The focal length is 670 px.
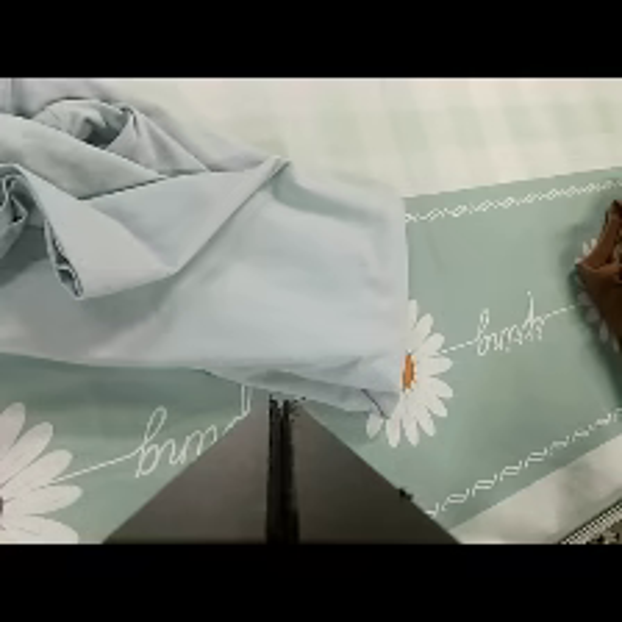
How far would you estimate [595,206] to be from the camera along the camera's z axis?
708 millimetres

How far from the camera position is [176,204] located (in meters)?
0.448

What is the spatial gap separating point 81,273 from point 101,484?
0.121 meters

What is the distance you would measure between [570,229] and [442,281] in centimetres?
20.0

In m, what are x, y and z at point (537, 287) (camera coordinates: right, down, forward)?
(0.233, -0.032, 0.629)

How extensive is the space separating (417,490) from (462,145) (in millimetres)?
318

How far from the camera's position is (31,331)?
38.2 cm

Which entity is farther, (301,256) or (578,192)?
(578,192)

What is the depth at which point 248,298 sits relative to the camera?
462mm

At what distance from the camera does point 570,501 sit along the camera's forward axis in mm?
592

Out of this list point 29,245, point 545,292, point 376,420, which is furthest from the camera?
point 545,292

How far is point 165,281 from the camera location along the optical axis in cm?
43.2

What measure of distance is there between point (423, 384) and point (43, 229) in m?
0.304

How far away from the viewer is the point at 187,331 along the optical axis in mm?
432

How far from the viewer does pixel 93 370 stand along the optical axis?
39.5cm

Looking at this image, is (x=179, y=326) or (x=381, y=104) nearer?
(x=179, y=326)

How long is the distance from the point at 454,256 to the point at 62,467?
36.6 centimetres

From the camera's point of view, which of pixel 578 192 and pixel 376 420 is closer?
pixel 376 420

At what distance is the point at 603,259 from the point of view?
672mm

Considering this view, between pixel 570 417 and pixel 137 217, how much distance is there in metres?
0.431

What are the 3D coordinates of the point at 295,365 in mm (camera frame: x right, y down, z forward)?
(4, 31, 470)

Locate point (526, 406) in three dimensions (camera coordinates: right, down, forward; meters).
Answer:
(0.208, 0.075, 0.587)

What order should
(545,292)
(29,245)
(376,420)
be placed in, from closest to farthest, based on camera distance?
(29,245)
(376,420)
(545,292)
